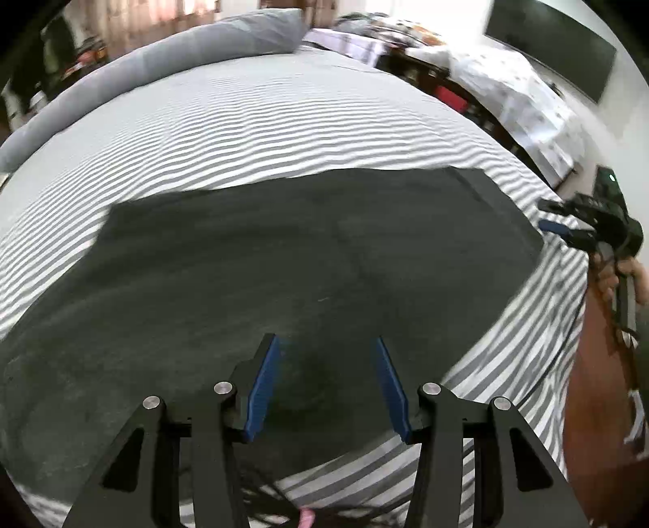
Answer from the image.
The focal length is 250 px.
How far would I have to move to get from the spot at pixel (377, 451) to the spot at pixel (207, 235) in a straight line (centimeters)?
Roughly 20.6 centimeters.
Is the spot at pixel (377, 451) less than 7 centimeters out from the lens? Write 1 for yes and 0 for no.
0
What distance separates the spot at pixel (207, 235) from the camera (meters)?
Roughly 0.191 meters.
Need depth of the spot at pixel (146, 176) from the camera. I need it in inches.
Roughly 8.9 inches.
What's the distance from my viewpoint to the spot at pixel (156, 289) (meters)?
Roughly 0.162 meters.
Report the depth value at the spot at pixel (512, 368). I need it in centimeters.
Roughly 17.0 centimeters.
